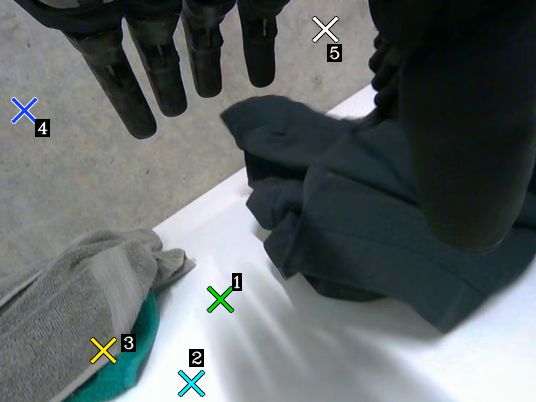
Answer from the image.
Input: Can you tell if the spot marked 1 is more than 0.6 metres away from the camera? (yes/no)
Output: No
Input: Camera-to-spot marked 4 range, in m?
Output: 0.561
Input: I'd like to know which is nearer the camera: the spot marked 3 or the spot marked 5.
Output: spot marked 3
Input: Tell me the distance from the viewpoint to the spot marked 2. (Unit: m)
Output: 0.252
